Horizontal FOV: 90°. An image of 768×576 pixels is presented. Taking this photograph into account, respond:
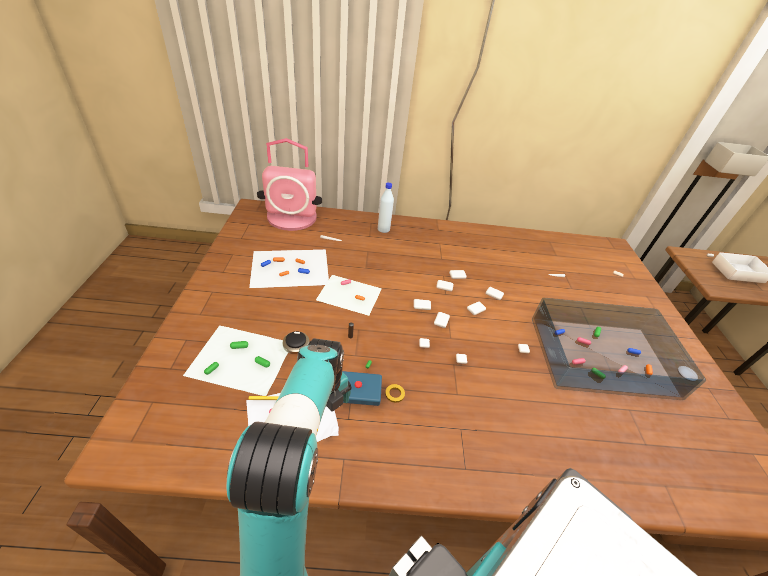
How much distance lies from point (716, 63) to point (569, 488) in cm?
282.8

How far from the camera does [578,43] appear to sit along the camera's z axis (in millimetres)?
2038

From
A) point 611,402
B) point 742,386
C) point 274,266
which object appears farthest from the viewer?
point 742,386

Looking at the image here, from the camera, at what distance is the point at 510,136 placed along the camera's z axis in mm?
2375

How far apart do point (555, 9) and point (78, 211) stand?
2.978 metres

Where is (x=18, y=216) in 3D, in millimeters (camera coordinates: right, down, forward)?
(-1924, -376, 2039)

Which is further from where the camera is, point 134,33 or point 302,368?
point 134,33

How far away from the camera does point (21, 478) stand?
5.485ft

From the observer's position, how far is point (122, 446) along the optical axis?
1131 mm

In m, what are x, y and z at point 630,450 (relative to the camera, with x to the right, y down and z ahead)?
(0.813, 0.536, 1.278)

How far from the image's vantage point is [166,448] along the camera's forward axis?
1139mm

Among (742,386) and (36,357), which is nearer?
(36,357)

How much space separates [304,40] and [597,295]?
1.962 metres

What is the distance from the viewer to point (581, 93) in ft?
7.213

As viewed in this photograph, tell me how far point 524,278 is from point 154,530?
76.89 inches

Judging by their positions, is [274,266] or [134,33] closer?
[274,266]

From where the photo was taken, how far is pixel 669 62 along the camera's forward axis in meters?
2.080

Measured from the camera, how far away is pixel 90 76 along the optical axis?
224.0cm

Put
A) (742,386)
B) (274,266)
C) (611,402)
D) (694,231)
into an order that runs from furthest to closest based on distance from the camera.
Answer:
(694,231)
(742,386)
(274,266)
(611,402)

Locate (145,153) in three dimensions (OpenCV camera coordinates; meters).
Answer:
(-1.565, -0.882, 2.542)

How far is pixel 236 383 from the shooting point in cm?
131.9

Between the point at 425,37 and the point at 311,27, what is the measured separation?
1.948 ft

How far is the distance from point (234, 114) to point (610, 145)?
2.284 meters
